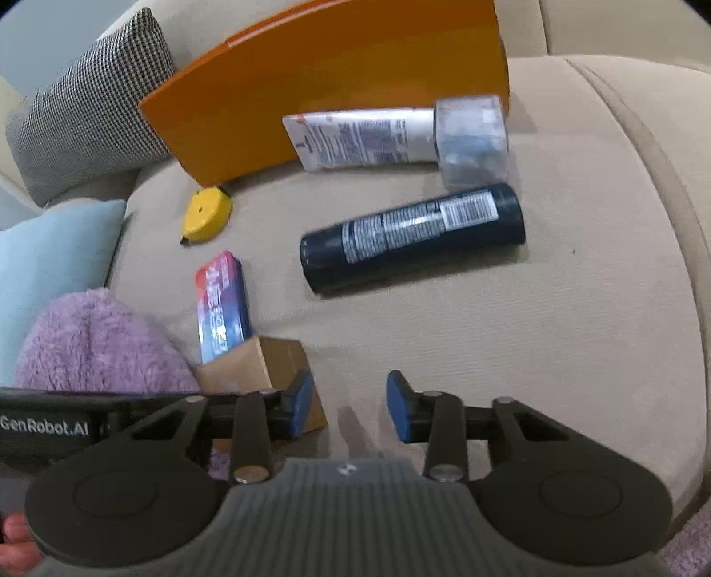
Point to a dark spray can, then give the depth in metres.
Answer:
(413, 235), 0.191 metres

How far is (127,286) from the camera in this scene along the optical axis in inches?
12.93

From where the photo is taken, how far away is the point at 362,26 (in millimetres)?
162

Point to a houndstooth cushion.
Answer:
(89, 111)

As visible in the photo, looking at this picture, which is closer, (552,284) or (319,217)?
(552,284)

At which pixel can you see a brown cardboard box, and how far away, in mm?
[258, 364], 173 mm

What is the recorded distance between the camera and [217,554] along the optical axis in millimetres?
36

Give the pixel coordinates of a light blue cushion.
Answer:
(53, 266)

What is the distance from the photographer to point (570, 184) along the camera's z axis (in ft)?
0.676

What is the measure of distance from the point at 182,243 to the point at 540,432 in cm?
35.2

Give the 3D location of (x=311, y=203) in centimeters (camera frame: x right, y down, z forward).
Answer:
(-4.1, -8.7, 27.4)

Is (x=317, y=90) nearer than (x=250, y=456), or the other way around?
(x=250, y=456)

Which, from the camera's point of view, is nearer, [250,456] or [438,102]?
[250,456]

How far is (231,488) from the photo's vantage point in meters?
0.053

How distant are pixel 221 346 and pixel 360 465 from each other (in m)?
0.183

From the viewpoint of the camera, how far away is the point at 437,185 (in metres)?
0.239

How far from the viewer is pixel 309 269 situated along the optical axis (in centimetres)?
21.2

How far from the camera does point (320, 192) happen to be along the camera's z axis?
277 mm

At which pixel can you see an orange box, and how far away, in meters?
(333,80), 0.204 meters

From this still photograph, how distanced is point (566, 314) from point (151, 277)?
0.385 meters

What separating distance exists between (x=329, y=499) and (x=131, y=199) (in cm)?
54.7

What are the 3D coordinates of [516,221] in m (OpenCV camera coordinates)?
(0.092, -0.048, 0.172)
